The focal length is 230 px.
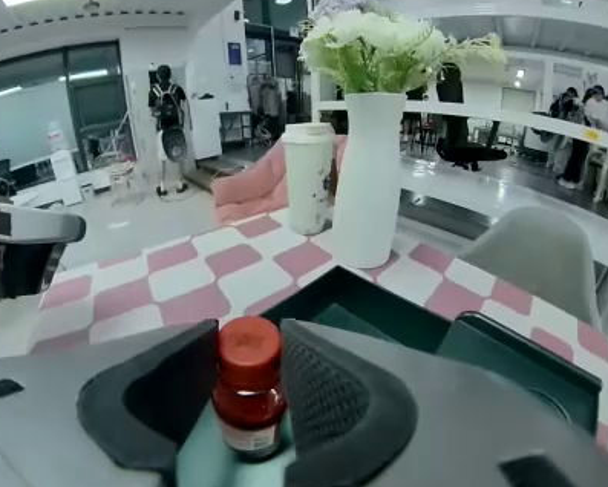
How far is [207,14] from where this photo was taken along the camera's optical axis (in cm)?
232.4

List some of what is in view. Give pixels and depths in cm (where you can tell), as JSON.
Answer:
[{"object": "open box", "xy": [477, 345]}, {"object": "small bottle", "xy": [251, 414], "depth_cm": 11.1}]

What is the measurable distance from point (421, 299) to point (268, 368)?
0.260 meters

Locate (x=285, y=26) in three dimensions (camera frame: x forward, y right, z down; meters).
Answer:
(4.136, -0.169, -5.129)

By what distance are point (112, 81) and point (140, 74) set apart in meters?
0.723

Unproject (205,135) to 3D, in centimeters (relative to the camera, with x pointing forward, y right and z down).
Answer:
(335.9, -160.5, -181.3)

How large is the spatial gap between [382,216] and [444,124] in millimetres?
2176

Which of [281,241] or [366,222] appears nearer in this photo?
[366,222]

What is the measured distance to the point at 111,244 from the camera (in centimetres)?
171.3

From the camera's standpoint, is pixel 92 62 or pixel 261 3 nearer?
pixel 92 62

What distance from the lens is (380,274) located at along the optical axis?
1.124ft

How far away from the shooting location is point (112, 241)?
176.4cm

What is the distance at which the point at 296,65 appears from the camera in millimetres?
4714

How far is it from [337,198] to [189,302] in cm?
25.0

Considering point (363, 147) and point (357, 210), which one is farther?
point (357, 210)

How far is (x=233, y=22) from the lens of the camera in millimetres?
3094

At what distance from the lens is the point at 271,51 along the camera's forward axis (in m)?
4.148

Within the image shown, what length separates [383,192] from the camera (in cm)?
29.5
